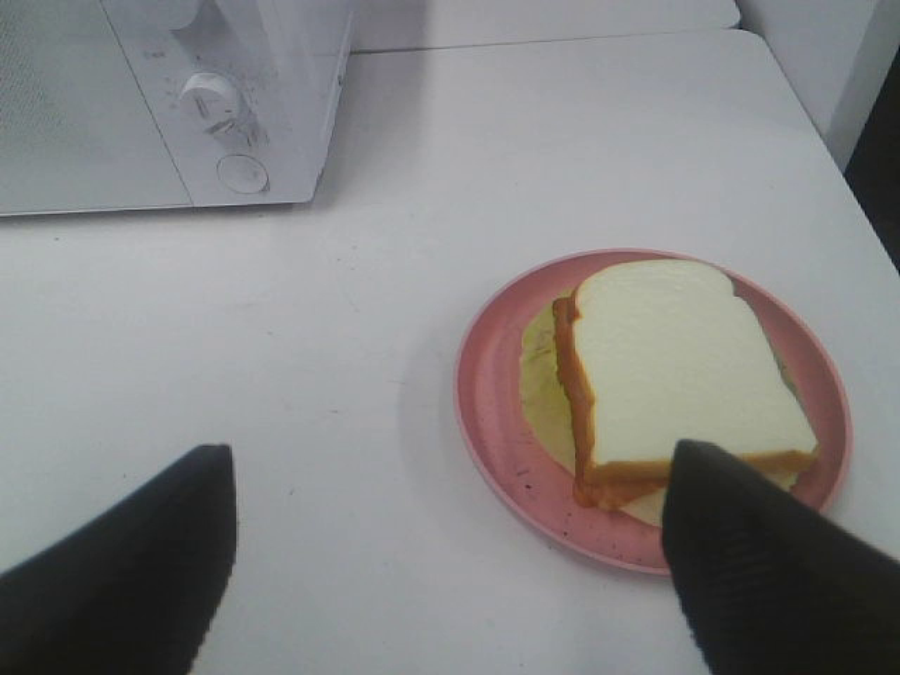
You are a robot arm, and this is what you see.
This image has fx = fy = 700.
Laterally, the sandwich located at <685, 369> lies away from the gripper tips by 12.7 centimeters to the right.
